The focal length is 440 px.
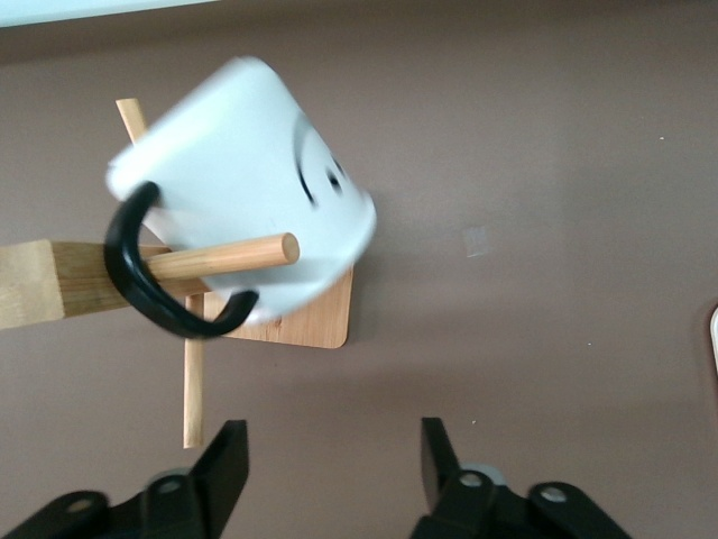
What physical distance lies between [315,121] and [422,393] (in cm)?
31.4

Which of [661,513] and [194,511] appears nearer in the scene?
[194,511]

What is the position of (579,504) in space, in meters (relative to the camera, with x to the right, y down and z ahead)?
(0.050, 0.053, 0.100)

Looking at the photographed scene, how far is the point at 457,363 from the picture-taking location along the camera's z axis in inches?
18.32

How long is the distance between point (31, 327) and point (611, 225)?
0.649 m

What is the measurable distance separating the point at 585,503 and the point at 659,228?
446 millimetres

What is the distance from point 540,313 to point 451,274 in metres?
0.102

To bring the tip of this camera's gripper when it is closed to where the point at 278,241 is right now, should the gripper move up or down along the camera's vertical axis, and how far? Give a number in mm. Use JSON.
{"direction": "up", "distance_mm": 72}

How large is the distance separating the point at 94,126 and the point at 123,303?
1.393 feet

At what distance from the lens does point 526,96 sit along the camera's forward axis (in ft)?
1.489

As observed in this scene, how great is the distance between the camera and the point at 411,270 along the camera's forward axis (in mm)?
465

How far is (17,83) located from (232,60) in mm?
246

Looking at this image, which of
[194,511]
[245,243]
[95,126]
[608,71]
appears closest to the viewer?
[194,511]

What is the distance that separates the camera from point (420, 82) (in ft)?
1.507

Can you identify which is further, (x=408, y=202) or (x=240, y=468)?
(x=408, y=202)

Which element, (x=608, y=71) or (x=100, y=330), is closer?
(x=608, y=71)

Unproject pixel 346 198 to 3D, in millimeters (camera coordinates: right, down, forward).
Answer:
(-7, -33, 191)

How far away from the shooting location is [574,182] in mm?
454

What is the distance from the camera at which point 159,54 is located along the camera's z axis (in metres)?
0.473

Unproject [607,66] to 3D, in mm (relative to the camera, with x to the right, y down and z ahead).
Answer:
(255, -216, 449)

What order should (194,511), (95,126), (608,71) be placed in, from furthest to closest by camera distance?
(95,126) → (608,71) → (194,511)

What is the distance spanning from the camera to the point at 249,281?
0.174 meters

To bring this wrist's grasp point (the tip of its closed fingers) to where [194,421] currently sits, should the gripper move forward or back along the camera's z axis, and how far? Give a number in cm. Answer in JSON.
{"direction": "forward", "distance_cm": 7.0}

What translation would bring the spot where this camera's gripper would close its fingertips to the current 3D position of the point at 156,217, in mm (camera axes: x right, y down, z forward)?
(-69, -84, 3)

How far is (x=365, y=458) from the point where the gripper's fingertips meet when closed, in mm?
339

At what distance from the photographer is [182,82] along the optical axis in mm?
473

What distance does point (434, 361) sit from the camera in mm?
467
